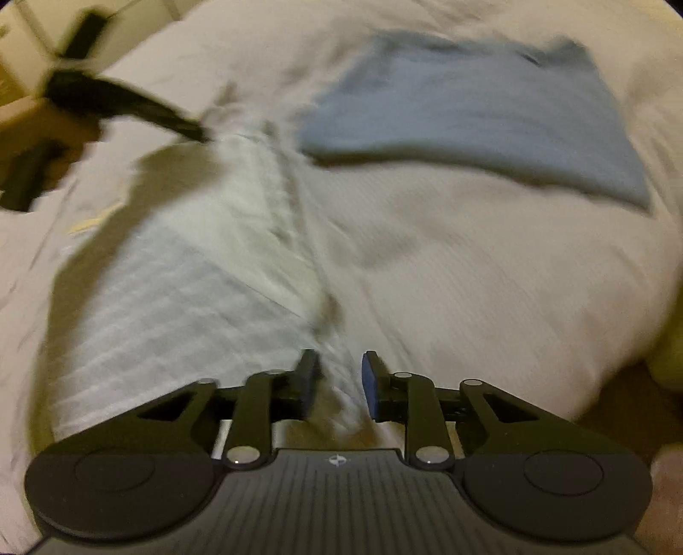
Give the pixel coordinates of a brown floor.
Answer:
(632,406)

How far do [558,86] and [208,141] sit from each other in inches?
14.49

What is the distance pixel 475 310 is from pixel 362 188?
0.373ft

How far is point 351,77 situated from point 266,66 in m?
0.17

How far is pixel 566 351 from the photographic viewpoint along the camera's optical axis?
0.501ft

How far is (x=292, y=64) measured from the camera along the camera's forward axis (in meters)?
0.33

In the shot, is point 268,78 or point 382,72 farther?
point 268,78

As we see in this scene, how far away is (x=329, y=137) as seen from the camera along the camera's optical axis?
0.23m

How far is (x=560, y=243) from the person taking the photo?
0.559ft

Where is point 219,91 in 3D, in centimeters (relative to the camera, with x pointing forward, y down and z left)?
(35.4, -28.3, 17.6)

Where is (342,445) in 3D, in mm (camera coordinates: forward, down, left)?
(146, 74, 2)

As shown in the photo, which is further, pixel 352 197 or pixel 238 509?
pixel 352 197

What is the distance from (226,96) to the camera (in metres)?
0.34

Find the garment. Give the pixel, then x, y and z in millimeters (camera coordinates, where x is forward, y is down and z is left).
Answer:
(184, 278), at (215, -12, 120)

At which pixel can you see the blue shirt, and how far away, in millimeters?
(470, 107), 211 millimeters

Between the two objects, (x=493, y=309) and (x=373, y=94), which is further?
(x=373, y=94)

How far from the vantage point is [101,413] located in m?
0.19

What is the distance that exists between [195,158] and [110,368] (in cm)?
22.0

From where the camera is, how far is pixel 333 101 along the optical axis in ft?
0.81

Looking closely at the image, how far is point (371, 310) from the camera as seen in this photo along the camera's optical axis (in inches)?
7.07
